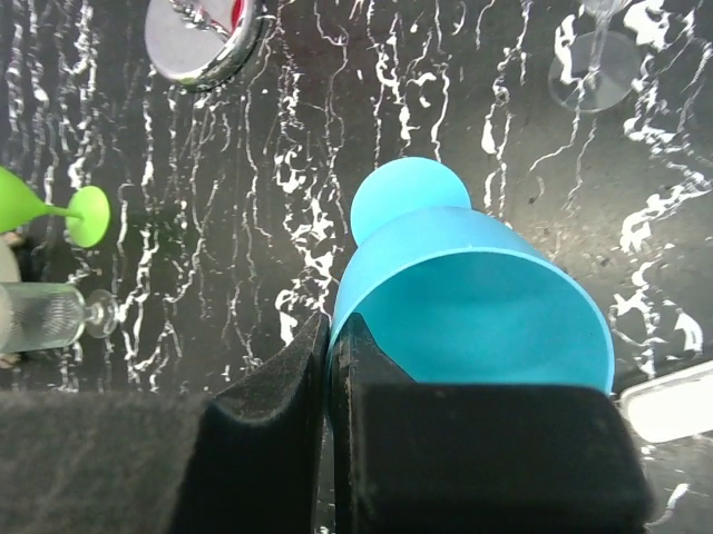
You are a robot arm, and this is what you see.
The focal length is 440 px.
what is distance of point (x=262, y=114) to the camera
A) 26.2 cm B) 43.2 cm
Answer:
B)
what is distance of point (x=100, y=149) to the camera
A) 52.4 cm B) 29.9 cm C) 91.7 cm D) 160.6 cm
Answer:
A)
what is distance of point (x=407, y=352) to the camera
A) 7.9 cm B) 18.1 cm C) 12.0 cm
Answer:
B)
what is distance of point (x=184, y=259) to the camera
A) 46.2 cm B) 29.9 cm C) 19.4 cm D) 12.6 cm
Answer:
A)
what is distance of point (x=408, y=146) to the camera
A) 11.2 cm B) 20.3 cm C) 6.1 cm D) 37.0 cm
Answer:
D)
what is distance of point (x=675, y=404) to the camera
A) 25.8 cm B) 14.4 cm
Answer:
A)
